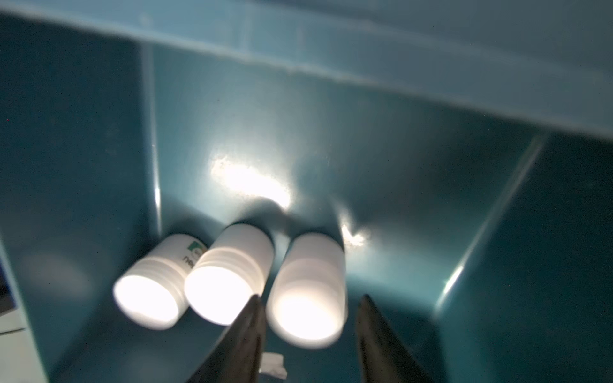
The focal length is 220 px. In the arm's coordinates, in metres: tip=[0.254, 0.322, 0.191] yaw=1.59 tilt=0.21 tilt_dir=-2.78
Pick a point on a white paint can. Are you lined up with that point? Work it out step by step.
White paint can: pixel (308, 291)
Going straight down, the gripper lands at: (308, 310)
Error right in the image ≈ 0.000 m
Error up in the image ≈ 0.010 m
Image right, in the arm's axes = (cos(yaw), sin(yaw)) = (cos(1.59), sin(1.59)) = (-0.019, 1.000)
Image up, in the arm's axes = (-sin(yaw), cos(yaw)) = (-1.000, -0.019)
Move = error right × image right + error up × image up = 0.000 × (-0.019, 1.000) + 0.010 × (-1.000, -0.019) = (-0.010, 0.000) m
Goal = tip + move = (0.254, 0.322) + (-0.010, 0.000) = (0.244, 0.322) m
Distance to move = √((-0.010)² + 0.000²) = 0.010 m
Lined up (within 0.02 m)? 0.010 < 0.02, so yes
